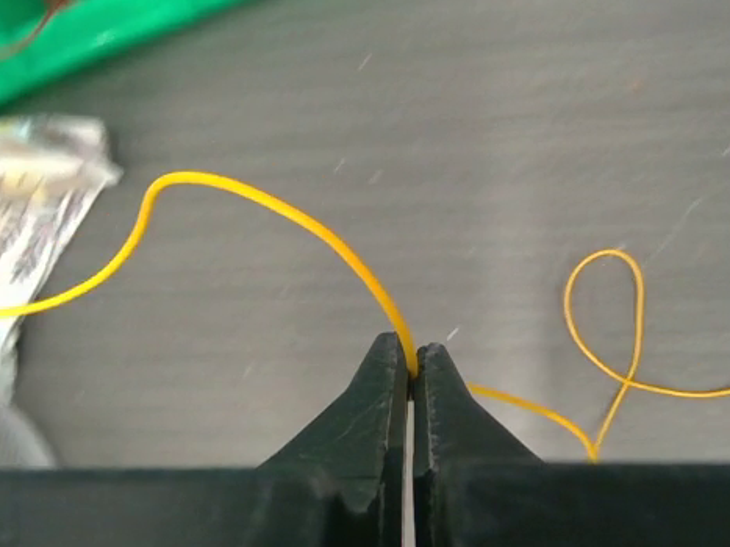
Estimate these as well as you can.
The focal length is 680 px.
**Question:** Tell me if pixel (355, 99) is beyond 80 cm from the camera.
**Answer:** Nope.

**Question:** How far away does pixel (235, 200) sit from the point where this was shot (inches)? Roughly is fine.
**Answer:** 15 in.

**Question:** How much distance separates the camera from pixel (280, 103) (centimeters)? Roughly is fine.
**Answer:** 38 cm.

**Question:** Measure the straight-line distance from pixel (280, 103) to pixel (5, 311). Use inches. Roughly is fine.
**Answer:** 8 in.

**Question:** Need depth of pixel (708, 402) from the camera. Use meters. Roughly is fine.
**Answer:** 0.29 m.

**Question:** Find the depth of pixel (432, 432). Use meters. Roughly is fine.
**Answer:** 0.09 m.

